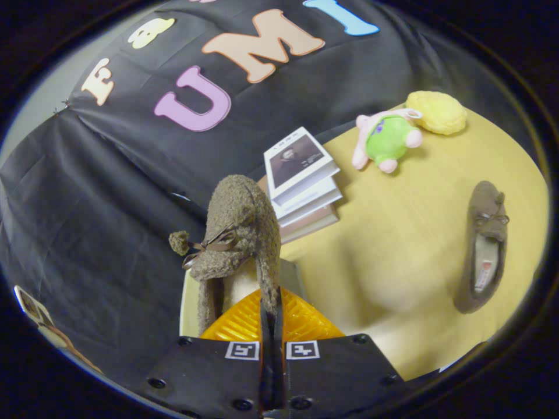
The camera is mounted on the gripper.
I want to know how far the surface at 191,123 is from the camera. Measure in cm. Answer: 73.6 cm
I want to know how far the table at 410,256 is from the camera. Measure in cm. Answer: 26.5 cm
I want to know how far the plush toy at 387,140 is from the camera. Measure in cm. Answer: 34.0 cm
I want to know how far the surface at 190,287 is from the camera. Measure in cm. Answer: 36.9 cm
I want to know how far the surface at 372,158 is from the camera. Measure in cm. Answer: 40.1 cm
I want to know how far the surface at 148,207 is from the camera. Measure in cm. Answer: 79.5 cm
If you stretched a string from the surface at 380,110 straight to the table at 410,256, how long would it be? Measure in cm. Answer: 73.2 cm
